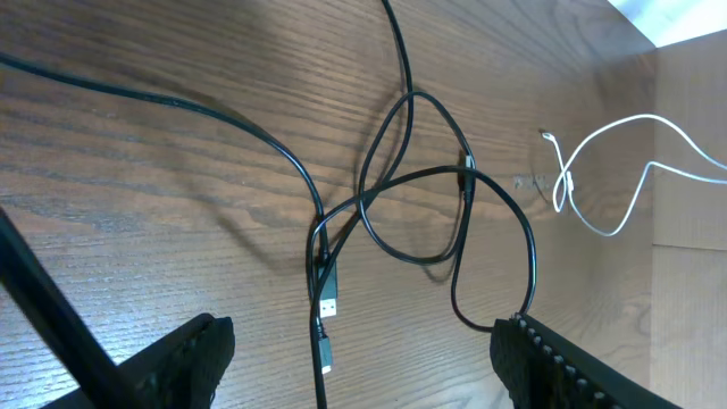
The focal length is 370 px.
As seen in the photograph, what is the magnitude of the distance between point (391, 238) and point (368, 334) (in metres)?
0.079

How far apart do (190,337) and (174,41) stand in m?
0.183

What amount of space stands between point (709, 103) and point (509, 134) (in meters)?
0.573

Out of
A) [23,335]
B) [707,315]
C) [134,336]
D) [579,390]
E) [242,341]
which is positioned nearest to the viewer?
[579,390]

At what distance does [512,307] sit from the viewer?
16.68 inches

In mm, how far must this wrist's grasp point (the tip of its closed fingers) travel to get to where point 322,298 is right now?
170

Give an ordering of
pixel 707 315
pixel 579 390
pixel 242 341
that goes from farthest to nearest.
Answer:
pixel 707 315
pixel 242 341
pixel 579 390

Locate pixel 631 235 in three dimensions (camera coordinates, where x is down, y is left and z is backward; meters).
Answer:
(0.057, -0.488, -0.674)

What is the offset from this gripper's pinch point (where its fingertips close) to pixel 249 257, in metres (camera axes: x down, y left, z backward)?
(-0.001, 0.072, -0.136)

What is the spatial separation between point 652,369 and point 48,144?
1.011 meters

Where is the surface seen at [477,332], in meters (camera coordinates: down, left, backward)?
(0.132, -0.115, -0.382)

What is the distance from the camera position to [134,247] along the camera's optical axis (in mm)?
192

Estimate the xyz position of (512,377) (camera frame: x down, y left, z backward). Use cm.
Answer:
(4.5, -3.8, -9.5)

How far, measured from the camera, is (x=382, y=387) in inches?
11.88

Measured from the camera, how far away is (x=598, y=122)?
57.2 centimetres

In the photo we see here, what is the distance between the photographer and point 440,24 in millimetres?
339

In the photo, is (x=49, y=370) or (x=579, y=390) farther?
(x=49, y=370)

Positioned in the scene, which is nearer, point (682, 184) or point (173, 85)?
point (173, 85)

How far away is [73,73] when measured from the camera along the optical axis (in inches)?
6.91

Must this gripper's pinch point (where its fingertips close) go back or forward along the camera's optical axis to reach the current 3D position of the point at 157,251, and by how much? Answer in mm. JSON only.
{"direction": "forward", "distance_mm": 104}

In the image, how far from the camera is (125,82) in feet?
0.619

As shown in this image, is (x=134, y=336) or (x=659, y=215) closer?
(x=134, y=336)

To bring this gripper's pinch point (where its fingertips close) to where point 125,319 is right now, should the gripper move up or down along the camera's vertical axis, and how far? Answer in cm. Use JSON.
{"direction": "down", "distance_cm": 2.6}

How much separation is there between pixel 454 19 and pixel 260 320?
0.316 meters

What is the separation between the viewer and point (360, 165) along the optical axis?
0.931 feet

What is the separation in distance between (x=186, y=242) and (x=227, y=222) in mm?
25

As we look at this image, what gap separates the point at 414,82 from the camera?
1.046ft
